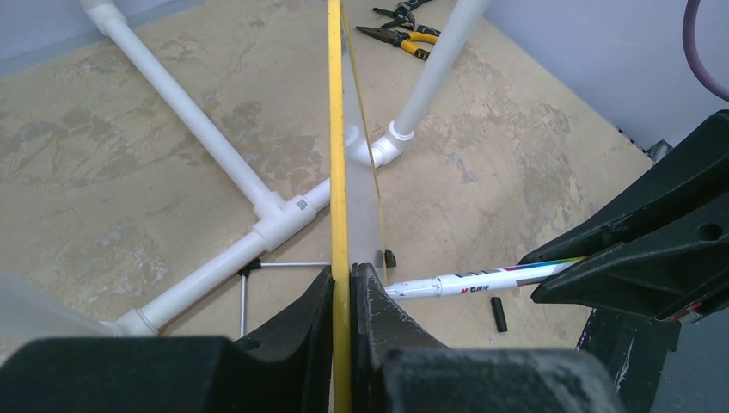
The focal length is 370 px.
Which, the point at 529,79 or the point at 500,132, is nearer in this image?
the point at 500,132

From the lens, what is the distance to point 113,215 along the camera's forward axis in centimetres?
37.3

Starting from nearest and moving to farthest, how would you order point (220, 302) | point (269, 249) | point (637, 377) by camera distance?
point (220, 302) → point (269, 249) → point (637, 377)

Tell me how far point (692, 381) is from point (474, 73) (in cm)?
55.2

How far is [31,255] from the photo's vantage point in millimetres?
338

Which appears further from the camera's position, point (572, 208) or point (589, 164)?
point (589, 164)

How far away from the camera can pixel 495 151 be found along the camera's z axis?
57.7cm

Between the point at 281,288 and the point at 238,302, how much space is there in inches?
1.76

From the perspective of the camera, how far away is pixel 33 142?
0.380 m

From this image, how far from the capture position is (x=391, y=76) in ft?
1.906

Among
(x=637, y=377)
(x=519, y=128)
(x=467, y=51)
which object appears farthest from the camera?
(x=467, y=51)

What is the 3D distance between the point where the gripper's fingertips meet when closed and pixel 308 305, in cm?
4.7

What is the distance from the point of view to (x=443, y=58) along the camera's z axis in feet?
1.190

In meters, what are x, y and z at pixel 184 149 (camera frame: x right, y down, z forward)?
(-0.215, -0.070, 0.425)

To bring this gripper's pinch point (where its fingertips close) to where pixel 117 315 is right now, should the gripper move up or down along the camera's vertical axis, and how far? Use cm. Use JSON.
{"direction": "down", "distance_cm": 7.3}

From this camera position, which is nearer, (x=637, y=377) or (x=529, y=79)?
(x=637, y=377)

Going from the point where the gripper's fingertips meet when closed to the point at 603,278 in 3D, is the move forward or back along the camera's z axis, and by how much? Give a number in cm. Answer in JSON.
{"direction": "forward", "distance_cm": 3.8}

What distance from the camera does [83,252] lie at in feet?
1.152

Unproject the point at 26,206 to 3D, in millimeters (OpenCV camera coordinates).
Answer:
(-333, -3, 353)

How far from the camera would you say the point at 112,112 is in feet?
1.373

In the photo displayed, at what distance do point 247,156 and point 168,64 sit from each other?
0.164 metres

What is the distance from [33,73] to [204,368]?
549 millimetres

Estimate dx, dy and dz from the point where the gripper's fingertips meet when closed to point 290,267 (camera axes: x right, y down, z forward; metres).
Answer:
(-0.079, 0.038, 0.256)

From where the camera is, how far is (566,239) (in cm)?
19.4

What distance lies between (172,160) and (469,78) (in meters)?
0.483

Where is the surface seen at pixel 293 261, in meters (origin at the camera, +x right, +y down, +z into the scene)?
(-0.084, 0.057, 0.405)

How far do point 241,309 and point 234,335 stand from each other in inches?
0.99
